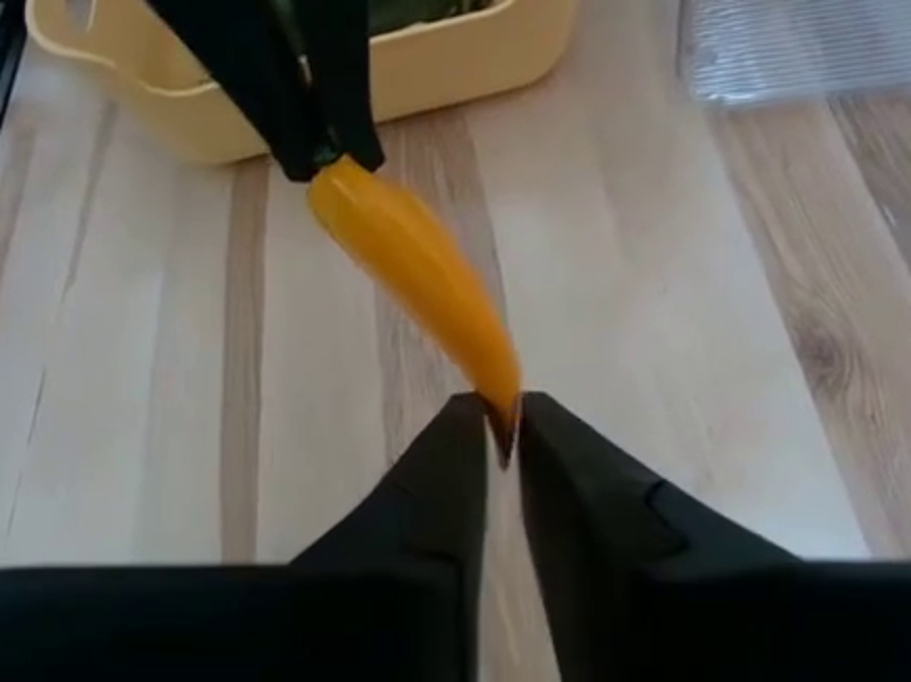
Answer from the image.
How far forward until the jaws are level with the yellow bin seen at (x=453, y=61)? -> About 175 millimeters along the axis.
left/right + up/down from the gripper axis to the yellow bin -> 4 millimeters left and 53 millimeters up to line up with the yellow bin.
